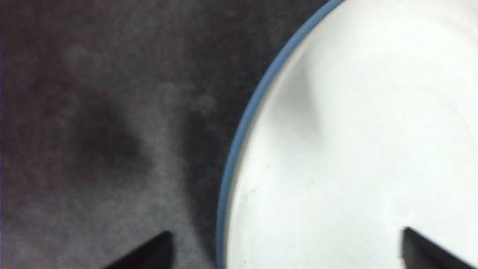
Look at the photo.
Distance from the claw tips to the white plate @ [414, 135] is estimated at 9.8cm.
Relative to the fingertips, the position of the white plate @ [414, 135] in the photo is higher.
